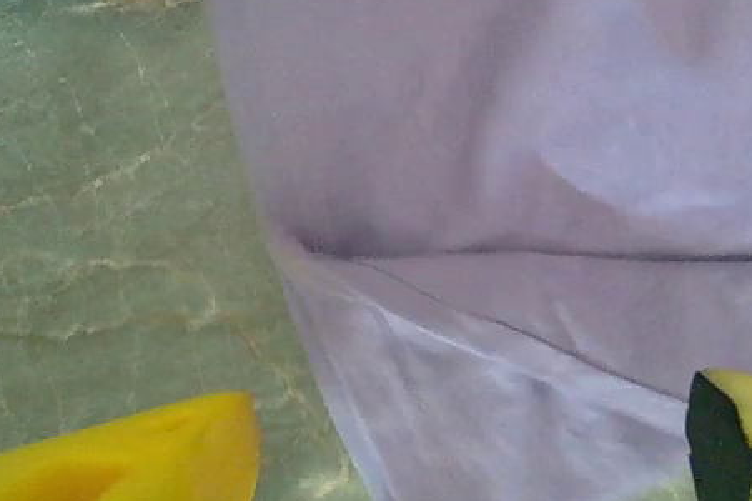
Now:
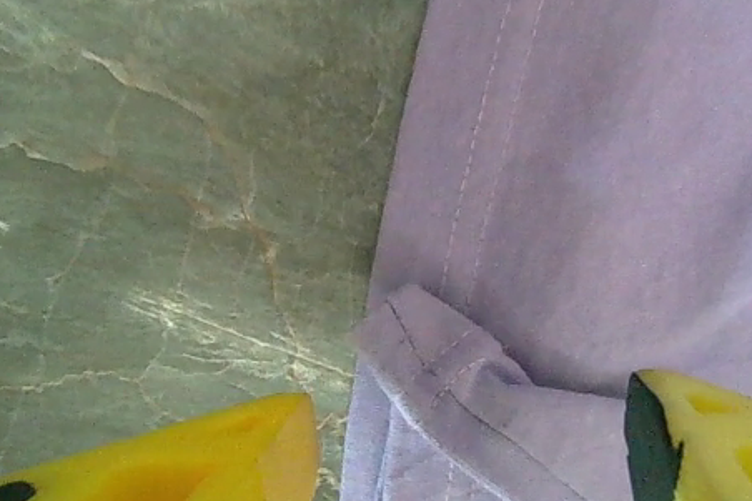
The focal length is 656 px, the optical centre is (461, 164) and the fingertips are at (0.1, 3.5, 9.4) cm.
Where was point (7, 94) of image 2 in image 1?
[64, 303]
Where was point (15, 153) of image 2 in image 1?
[81, 334]
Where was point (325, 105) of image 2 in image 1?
[226, 226]
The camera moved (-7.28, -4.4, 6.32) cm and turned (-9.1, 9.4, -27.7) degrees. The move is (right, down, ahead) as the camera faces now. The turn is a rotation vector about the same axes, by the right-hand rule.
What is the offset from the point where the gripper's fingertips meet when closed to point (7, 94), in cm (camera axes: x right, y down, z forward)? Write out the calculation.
Same point in image 1: (64, 303)
Lens distortion: small
With the camera's turn undone = (64, 303) rotated by (9.1, -9.4, 27.7) degrees = (-95, -42)
Parallax in y = -42 - 94 = -136 px
Pixels from centre = -42 - 164 = -206 px
Depth = (focal length · move down - pixels from centre · move ahead) / parallax = (656 · (-4.4) - (-206) · 6.32) / (-136) = (-2886.4 - (-1301.92)) / (-136) = -1584.48 / (-136) = 11.7 cm
Right of the camera = (x - centre x) · depth / focal length = (7 - 461) · 11.7 / 656 = -8.1 cm
Down from the camera = (y - centre y) · depth / focal length = (94 - 164) · 11.7 / 656 = -1.2 cm
Offset = (right, down, depth) - fingertips = (-8.1, -1.2, 11.7) - (0.1, 3.5, 9.4) = (-8.2, -4.7, 2.3) cm
Between the fingers? no
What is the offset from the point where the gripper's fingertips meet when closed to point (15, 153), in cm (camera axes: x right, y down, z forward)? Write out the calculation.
Same point in image 1: (81, 334)
Lens distortion: small
With the camera's turn undone = (81, 334) rotated by (9.1, -9.4, 27.7) degrees = (-89, 0)
Parallax in y = 0 - 153 = -153 px
Pixels from centre = 0 - 164 = -164 px
Depth = (focal length · move down - pixels from centre · move ahead) / parallax = (656 · (-4.4) - (-164) · 6.32) / (-153) = (-2886.4 - (-1036.48)) / (-153) = -1849.92 / (-153) = 12.1 cm
Right of the camera = (x - centre x) · depth / focal length = (15 - 461) · 12.1 / 656 = -8.2 cm
Down from the camera = (y - centre y) · depth / focal length = (153 - 164) · 12.1 / 656 = -0.2 cm
Offset = (right, down, depth) - fingertips = (-8.2, -0.2, 12.1) - (0.1, 3.5, 9.4) = (-8.3, -3.7, 2.7) cm
Between the fingers? no
